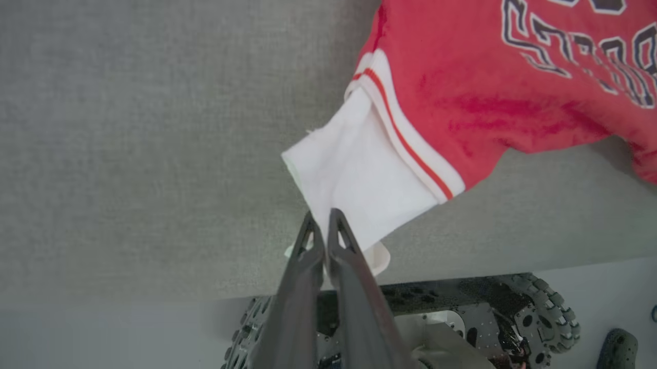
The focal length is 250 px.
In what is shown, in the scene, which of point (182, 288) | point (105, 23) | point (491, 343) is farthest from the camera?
point (491, 343)

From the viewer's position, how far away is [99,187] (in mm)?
148

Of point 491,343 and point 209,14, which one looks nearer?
point 209,14

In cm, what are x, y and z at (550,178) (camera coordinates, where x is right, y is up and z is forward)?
(17.0, -0.1, 18.6)

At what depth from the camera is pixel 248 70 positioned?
0.455 feet

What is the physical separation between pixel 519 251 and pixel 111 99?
1.032 ft

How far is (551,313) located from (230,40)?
0.67 m

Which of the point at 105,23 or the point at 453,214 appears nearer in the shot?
the point at 105,23

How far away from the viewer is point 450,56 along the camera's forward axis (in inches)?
5.31

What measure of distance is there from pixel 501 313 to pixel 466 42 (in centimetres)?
55.2

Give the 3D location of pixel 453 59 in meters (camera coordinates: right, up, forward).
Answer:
(0.069, 0.065, 0.136)

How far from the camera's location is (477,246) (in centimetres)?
19.8

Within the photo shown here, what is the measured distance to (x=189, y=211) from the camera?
156 millimetres

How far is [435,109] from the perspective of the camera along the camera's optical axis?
13.9 cm

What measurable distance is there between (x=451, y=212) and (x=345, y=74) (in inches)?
4.81

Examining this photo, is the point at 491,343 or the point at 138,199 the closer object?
the point at 138,199

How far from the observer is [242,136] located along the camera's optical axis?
147 mm

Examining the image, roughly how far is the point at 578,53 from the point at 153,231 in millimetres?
296

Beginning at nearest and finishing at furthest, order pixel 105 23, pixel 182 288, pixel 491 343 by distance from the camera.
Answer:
pixel 105 23
pixel 182 288
pixel 491 343

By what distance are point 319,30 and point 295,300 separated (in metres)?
0.14

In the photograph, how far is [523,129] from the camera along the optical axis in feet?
0.52

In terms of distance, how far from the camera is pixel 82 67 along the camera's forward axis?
0.429 ft

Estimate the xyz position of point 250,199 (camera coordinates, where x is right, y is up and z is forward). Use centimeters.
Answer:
(-4.9, -1.4, 15.7)
